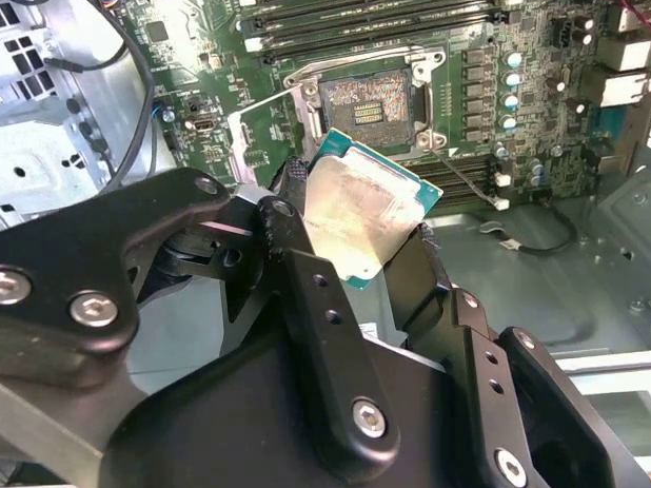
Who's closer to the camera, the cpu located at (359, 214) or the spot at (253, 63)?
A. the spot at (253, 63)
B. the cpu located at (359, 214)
B
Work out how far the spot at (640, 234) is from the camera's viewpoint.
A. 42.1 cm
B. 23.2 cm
B
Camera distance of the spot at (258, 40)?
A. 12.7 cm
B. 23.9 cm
B
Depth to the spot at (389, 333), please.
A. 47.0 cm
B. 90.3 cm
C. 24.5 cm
C
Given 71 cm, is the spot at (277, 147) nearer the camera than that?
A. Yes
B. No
A
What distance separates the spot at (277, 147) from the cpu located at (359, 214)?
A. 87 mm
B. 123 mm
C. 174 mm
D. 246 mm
C
